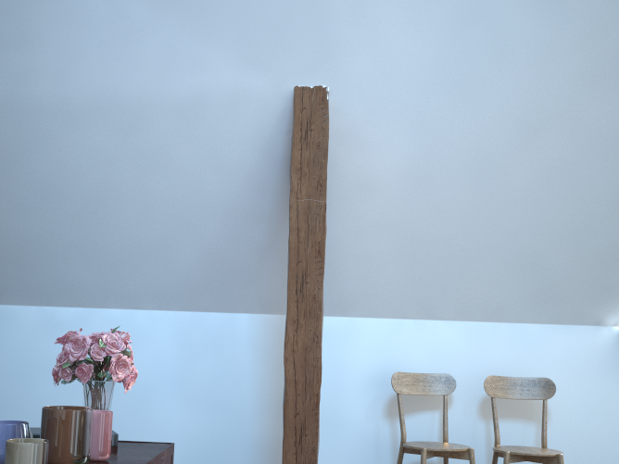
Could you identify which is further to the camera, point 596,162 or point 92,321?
point 92,321

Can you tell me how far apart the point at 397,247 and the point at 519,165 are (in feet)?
2.16

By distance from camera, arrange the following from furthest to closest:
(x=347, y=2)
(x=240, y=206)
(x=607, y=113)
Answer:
(x=240, y=206), (x=607, y=113), (x=347, y=2)

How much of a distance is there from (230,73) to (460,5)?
0.95 m

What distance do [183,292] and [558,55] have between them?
2005 millimetres

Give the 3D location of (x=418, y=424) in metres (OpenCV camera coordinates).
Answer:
(0.52, 0.93, 4.00)

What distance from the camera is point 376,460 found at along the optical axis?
398 centimetres

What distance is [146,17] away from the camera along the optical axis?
10.7ft

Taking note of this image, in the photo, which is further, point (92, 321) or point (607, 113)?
point (92, 321)

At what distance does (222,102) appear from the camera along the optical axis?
11.4ft

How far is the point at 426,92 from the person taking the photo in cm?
343

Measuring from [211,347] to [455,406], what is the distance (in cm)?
122

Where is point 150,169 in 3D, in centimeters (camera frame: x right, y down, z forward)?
(-71, -28, 364)

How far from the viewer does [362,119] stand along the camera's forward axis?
3.50 m

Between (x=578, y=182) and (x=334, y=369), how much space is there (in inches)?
56.2

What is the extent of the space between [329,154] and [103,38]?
1.07 meters

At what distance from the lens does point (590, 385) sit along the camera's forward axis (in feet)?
13.2

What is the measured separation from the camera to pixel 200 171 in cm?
364

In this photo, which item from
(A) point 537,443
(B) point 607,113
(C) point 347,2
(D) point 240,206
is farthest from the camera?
(A) point 537,443

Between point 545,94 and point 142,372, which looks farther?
point 142,372

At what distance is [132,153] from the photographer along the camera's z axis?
142 inches

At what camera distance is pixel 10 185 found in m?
3.70

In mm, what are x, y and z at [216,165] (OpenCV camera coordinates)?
(-413, -296, 3625)
